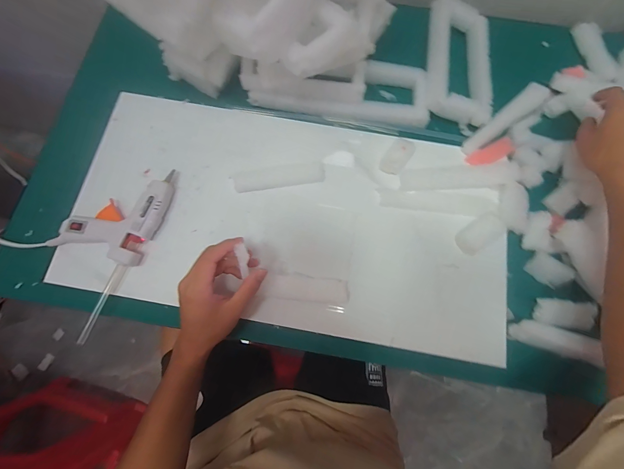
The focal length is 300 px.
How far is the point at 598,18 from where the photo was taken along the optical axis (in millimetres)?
546

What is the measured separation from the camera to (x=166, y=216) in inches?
16.52

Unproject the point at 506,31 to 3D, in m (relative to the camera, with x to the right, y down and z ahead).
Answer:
(0.339, -0.354, 0.528)

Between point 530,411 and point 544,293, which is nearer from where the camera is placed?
point 544,293

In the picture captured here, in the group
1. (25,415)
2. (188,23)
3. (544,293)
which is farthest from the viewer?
(25,415)

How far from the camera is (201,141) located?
457mm

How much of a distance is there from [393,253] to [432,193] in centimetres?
10.2

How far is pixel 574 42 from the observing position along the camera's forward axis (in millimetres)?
510

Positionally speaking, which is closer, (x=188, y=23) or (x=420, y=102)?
(x=188, y=23)

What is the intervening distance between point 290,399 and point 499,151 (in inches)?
20.20

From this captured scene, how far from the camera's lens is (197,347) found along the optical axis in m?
0.343

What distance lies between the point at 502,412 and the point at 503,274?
3.210ft

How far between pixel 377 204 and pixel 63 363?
125.2cm

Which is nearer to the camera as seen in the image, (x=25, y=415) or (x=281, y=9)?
(x=281, y=9)

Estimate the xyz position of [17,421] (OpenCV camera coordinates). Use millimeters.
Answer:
(-911, 580, 937)

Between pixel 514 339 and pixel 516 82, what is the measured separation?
39.5 centimetres

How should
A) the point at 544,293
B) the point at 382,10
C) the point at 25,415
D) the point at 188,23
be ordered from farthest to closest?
the point at 25,415
the point at 382,10
the point at 544,293
the point at 188,23

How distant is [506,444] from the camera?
3.415 ft

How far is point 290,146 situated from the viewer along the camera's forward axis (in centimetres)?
44.6

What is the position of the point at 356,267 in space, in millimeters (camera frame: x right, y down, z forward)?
(61, 44, 410)

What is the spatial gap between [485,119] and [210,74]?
0.407 metres

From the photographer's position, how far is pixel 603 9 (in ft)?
1.735

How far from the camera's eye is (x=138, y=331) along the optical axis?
1095 mm
